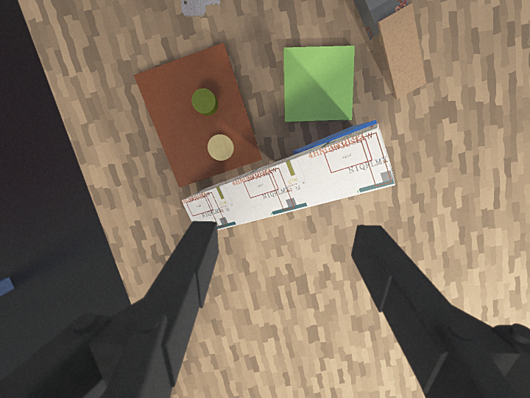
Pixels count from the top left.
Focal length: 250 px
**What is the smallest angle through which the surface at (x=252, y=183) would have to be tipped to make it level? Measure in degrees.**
27 degrees

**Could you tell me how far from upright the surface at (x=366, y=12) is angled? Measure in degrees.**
1 degree

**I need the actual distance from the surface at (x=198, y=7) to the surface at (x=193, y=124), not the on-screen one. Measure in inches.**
5 in

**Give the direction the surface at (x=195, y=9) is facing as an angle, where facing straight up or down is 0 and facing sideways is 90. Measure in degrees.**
0 degrees

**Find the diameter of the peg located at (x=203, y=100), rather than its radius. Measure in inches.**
1 in

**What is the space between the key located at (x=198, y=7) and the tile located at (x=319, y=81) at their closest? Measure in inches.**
4 in

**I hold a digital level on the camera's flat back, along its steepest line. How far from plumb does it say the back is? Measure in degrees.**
79 degrees

